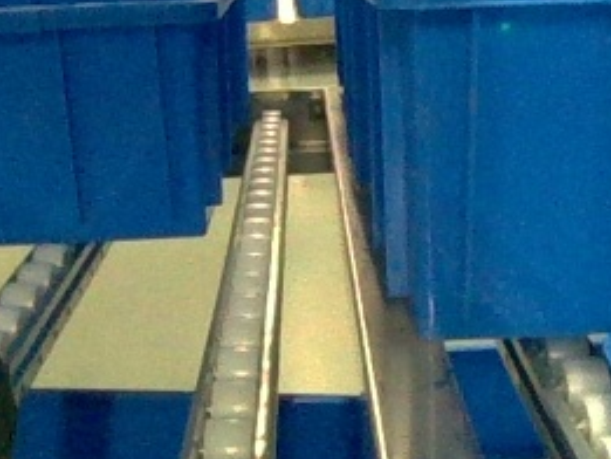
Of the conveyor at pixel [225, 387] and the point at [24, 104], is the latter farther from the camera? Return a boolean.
true
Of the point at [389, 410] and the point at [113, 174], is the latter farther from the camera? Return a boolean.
true
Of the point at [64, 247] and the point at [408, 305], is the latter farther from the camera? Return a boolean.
false
